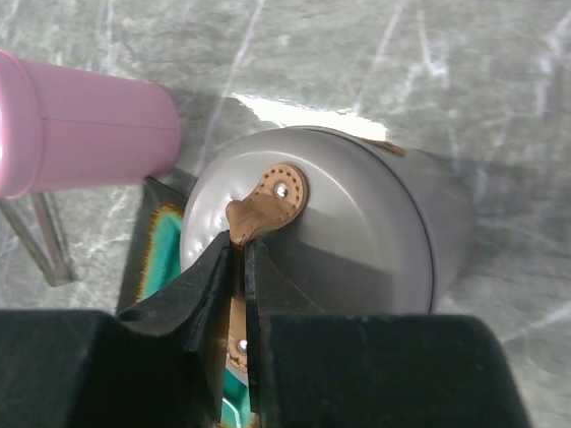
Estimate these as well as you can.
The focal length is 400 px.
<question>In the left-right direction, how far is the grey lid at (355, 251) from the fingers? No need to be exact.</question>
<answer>Right by 0.04 meters.</answer>
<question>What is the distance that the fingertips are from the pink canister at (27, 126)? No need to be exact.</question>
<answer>0.20 meters.</answer>
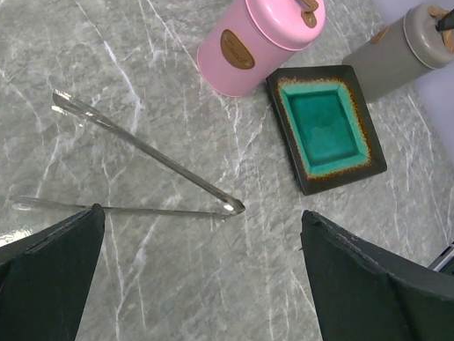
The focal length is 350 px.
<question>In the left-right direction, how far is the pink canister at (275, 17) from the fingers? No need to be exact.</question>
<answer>Right by 0.07 meters.</answer>
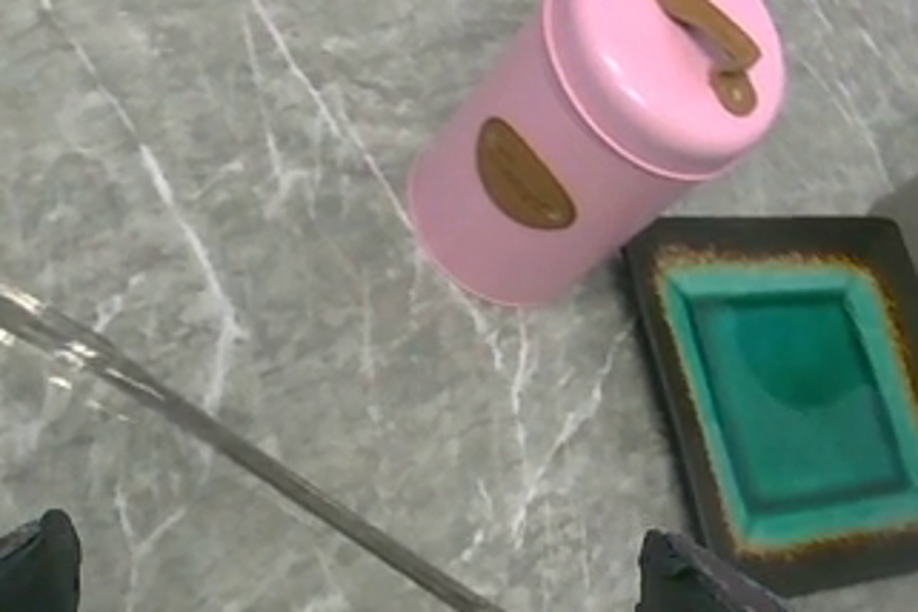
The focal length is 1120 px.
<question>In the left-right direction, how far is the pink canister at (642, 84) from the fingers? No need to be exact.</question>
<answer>Right by 0.10 meters.</answer>
